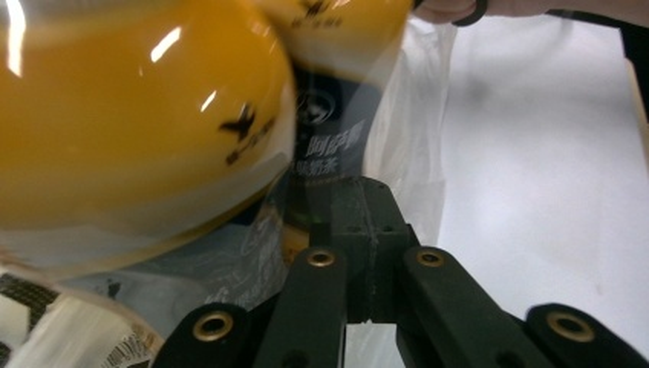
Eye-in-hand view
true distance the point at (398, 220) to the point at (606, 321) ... 148 millimeters
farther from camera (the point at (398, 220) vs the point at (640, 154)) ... The point at (640, 154)
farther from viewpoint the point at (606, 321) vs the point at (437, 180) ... The point at (437, 180)
